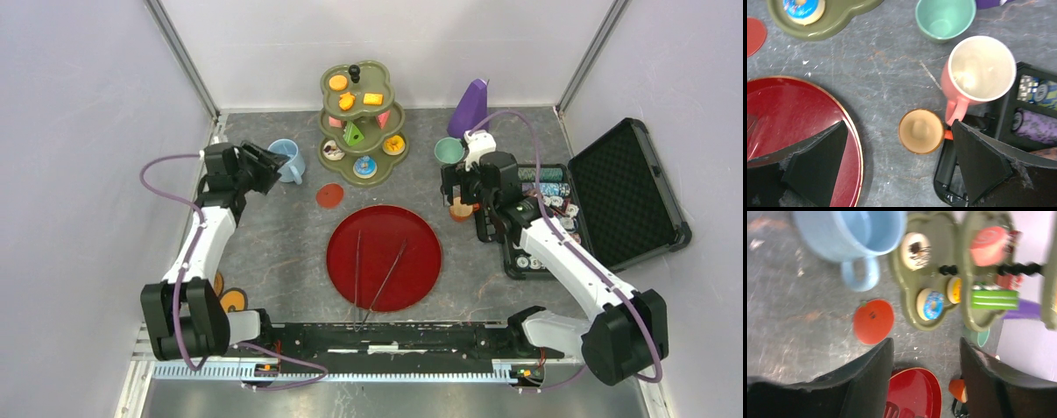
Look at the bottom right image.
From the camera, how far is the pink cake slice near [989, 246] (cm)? 28.1 cm.
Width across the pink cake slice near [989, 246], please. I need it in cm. 5.1 cm.
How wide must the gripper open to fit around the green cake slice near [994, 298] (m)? 0.031 m.
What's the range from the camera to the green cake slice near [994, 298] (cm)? 30.3 cm.
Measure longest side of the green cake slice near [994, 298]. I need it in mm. 71 mm.
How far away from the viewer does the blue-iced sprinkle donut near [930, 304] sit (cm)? 39.8 cm.
